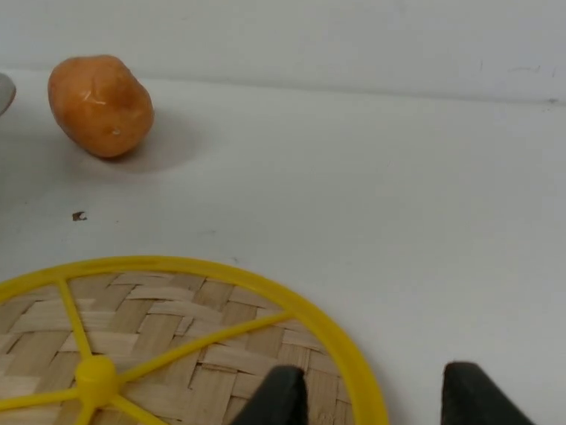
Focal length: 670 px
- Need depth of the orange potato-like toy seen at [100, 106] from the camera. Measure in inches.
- Approximately 16.4 in.
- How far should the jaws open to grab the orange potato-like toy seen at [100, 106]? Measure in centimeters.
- Approximately 7.0 cm.
